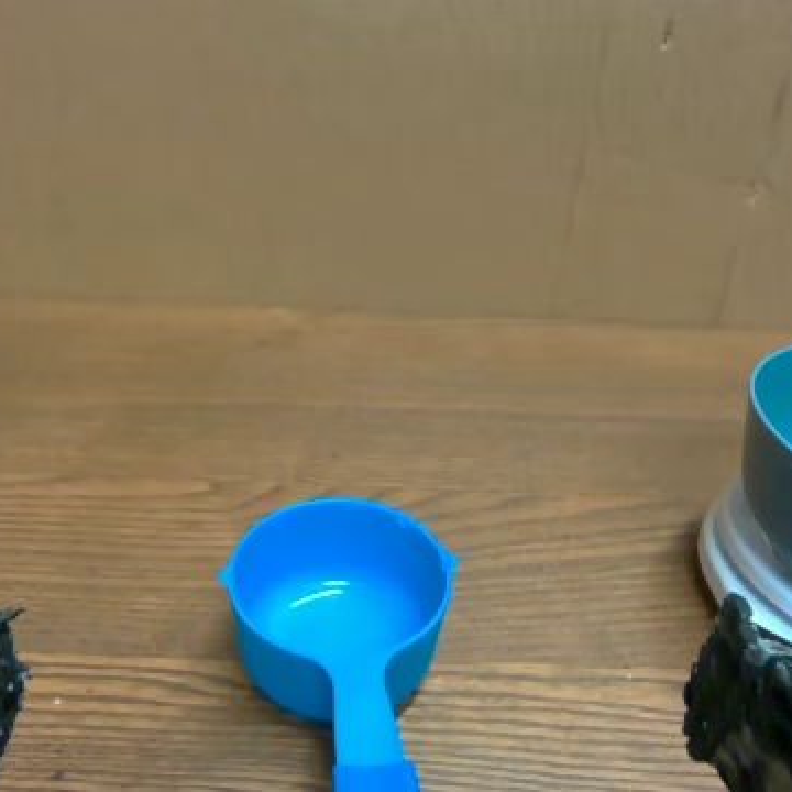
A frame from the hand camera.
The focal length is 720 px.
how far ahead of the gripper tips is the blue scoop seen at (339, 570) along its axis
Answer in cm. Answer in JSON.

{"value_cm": 18.5}

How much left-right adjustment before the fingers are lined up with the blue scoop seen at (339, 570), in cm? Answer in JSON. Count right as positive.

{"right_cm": -1.3}

